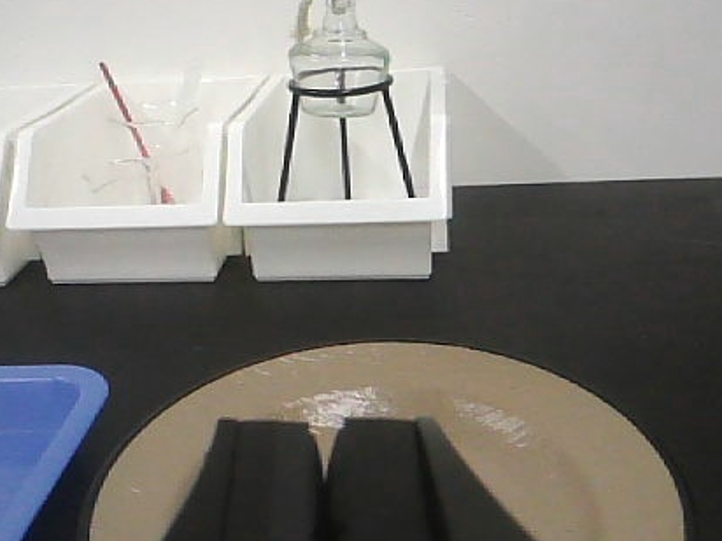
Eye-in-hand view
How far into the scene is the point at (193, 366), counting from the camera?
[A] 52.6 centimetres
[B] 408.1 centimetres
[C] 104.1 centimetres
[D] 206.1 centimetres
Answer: [A] 52.6 centimetres
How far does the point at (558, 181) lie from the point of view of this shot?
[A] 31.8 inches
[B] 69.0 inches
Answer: [A] 31.8 inches
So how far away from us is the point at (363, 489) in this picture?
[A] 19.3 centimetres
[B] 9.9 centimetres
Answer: [B] 9.9 centimetres
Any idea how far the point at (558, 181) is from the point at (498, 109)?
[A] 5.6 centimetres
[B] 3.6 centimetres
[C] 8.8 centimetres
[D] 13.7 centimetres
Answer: [C] 8.8 centimetres
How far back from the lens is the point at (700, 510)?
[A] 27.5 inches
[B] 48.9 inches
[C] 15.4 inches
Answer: [C] 15.4 inches
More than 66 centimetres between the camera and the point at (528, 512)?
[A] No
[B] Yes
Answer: [A] No
